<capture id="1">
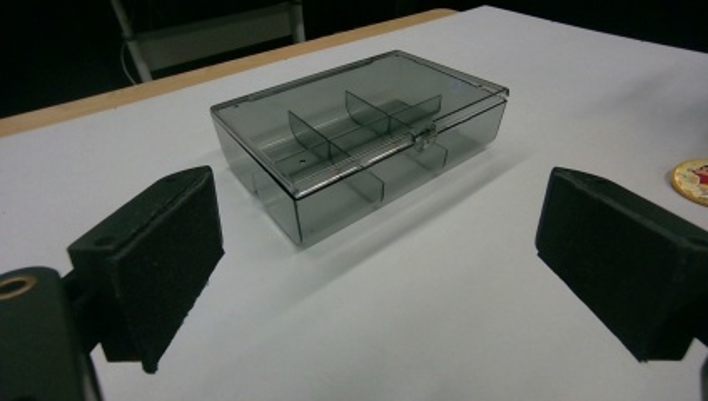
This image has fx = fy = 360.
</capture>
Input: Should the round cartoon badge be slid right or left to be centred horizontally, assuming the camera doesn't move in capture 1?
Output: Left.
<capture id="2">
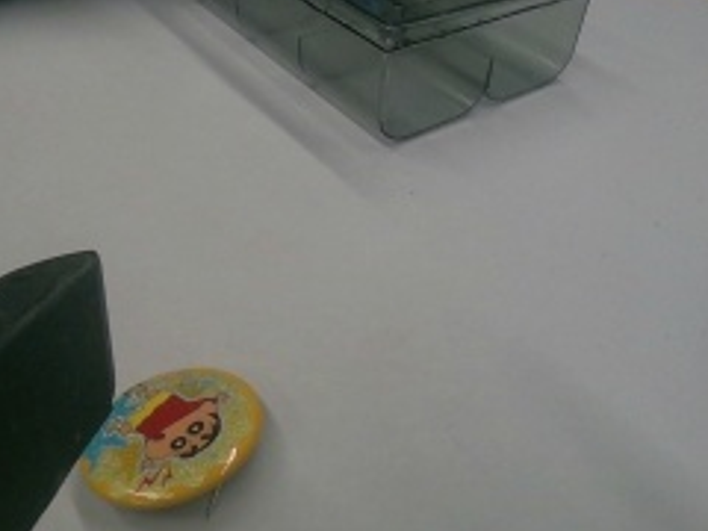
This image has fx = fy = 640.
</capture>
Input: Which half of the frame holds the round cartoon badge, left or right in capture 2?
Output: Left.
